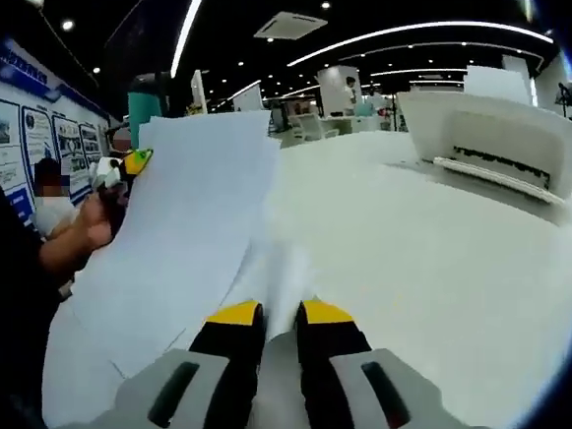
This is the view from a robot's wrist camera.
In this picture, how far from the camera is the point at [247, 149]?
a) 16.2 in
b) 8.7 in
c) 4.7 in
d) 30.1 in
b

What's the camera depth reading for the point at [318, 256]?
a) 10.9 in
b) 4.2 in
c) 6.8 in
c

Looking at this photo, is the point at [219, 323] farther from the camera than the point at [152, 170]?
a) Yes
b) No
b

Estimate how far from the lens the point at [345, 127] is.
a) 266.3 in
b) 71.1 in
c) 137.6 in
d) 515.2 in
c

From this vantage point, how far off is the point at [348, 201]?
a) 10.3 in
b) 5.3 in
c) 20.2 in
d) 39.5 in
a

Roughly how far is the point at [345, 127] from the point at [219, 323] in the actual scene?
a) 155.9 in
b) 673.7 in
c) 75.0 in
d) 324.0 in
a

